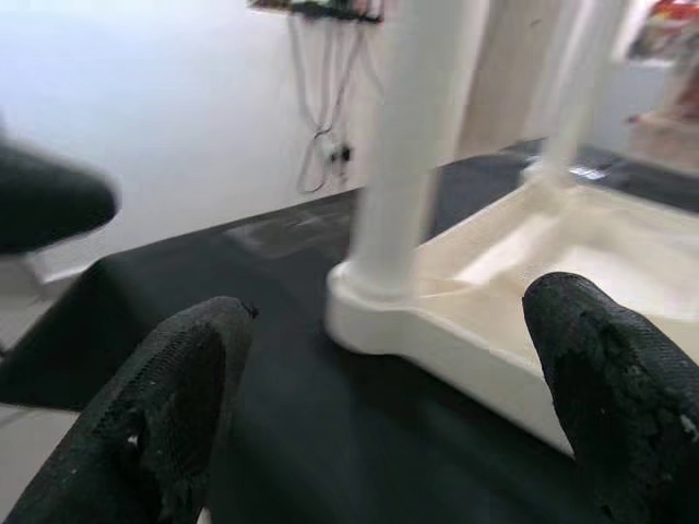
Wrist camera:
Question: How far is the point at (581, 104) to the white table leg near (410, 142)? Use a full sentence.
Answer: The point at (581, 104) and the white table leg near (410, 142) are 34.6 centimetres apart.

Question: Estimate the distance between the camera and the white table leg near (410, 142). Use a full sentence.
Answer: The scene depth at the white table leg near (410, 142) is 25.0 centimetres.

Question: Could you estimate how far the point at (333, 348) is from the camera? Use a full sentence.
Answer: Along the camera's viewing axis, the point at (333, 348) is 31.7 centimetres out.

